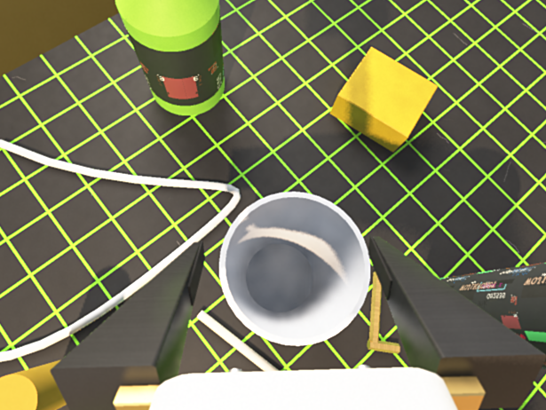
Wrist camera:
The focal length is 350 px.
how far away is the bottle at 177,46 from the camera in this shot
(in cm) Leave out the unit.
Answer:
22.6
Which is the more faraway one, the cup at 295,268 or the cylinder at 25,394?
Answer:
cup
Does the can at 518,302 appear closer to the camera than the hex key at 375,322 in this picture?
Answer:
Yes.
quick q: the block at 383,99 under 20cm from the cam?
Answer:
No.
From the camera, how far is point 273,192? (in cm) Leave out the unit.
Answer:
29.4
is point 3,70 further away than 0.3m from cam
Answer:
Yes.
